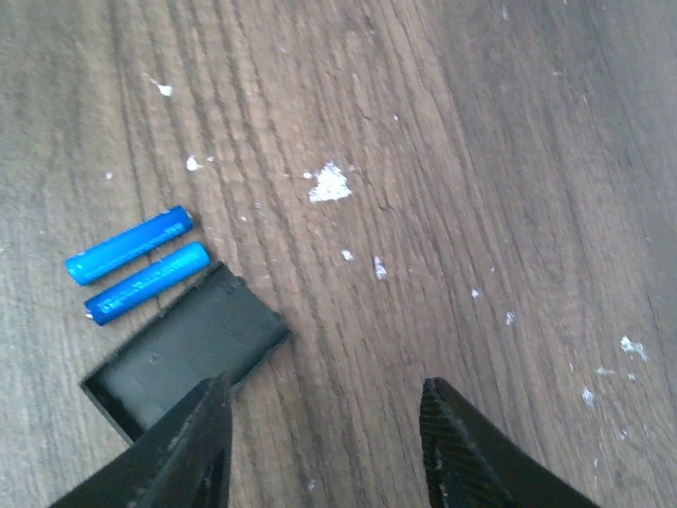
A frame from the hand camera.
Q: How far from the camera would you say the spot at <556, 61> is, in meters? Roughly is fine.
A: 0.26 m.
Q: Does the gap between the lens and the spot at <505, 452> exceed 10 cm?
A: No.
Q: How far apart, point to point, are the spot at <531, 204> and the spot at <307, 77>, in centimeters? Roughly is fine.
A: 14 cm.
